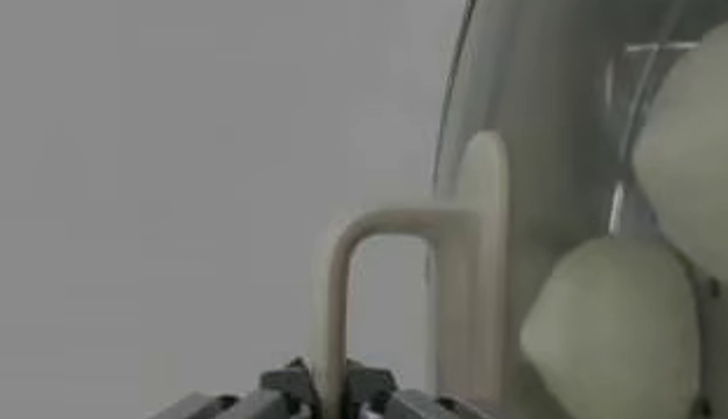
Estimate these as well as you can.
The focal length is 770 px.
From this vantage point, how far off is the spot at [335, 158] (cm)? It's about 50cm away.
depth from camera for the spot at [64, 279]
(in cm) Looks like 49cm.
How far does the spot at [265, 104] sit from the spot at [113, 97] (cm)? About 10cm apart.
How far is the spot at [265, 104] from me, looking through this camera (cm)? The spot at [265, 104] sits about 49cm away.
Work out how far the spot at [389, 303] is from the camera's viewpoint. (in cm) Close to 51cm.
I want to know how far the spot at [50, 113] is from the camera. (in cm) That's 48cm.
